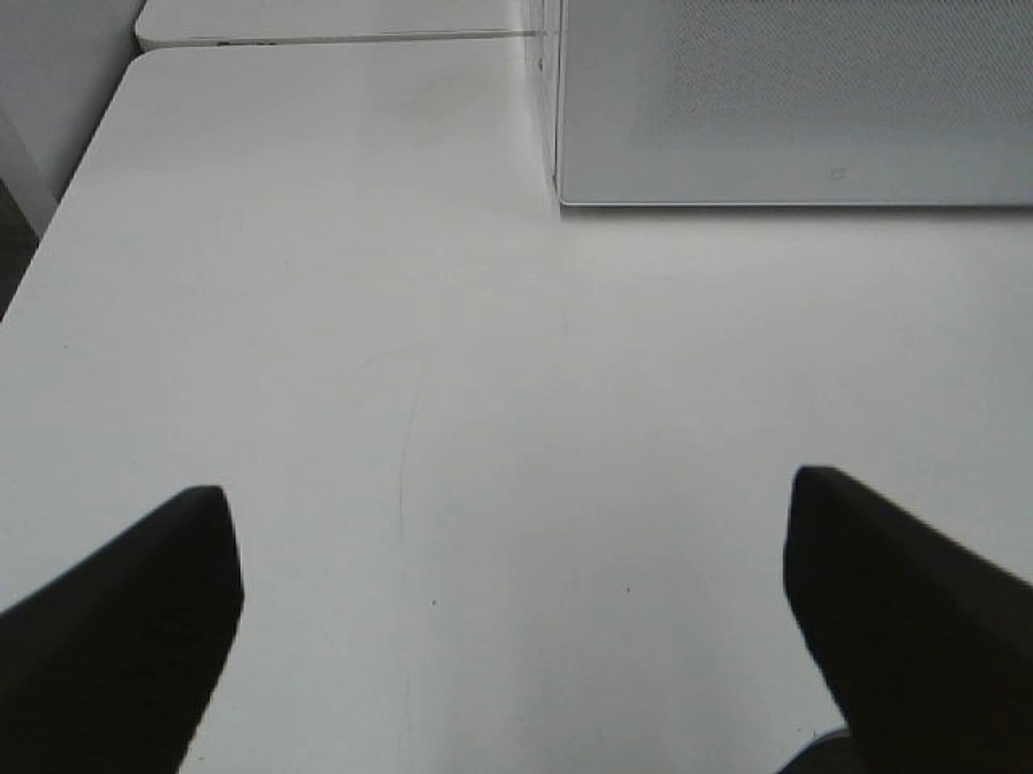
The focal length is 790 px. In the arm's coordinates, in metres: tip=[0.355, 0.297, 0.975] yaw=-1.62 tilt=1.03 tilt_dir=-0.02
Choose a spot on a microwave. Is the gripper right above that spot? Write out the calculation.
Microwave: pixel (791, 95)
Spot straight below the gripper: below the image
Gap right in the image ≈ 0.156 m
Gap up in the image ≈ 0.351 m
Image right, in the arm's axes = (cos(yaw), sin(yaw)) = (cos(-1.62), sin(-1.62)) = (-0.049, -0.999)
Image up, in the arm's axes = (-sin(yaw), cos(yaw)) = (0.999, -0.049)
Move = gap right · image right + gap up · image up = 0.156 · (-0.049, -0.999) + 0.351 · (0.999, -0.049) = (0.343, -0.173) m
New position = tip + move = (0.355, 0.297) + (0.343, -0.173) = (0.698, 0.124) m
Distance to move = √(0.343² + (-0.173)²) = 0.384 m
Lined up (within 0.02 m)? 0.384 ≥ 0.02, so no
